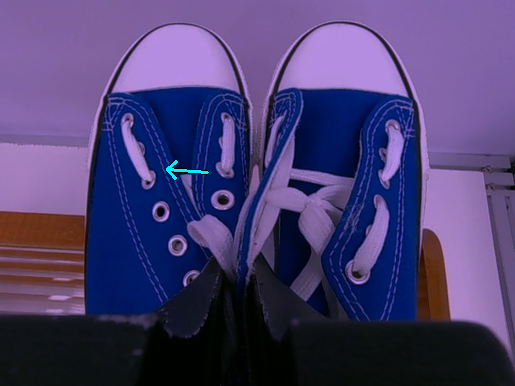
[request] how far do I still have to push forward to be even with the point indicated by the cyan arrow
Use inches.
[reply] 1.2 inches
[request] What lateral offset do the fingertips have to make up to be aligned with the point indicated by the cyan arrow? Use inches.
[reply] 1.2 inches to the left
